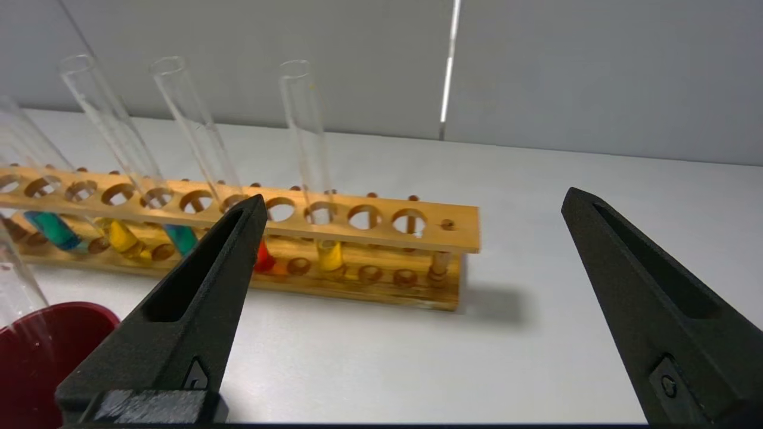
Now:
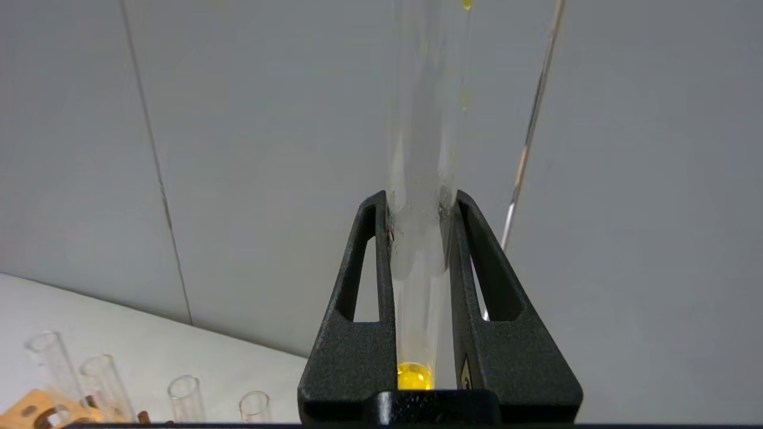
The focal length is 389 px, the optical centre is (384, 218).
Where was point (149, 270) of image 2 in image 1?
[48, 50]
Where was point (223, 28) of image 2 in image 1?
out of view
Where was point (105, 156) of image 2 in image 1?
out of view
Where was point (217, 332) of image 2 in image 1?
[161, 118]
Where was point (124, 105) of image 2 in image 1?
out of view
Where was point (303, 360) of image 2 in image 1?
[263, 128]
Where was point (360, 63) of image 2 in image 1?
out of view
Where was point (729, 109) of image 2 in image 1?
out of view
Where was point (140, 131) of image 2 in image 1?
out of view
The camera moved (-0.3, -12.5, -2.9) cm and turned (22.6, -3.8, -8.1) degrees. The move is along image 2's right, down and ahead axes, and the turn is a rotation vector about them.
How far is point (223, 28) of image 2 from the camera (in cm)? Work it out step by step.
In image 1: out of view, so can't triangulate
Depth ≈ 35.9 cm
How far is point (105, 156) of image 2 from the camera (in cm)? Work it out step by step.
In image 1: out of view, so can't triangulate
Depth ≈ 47.2 cm
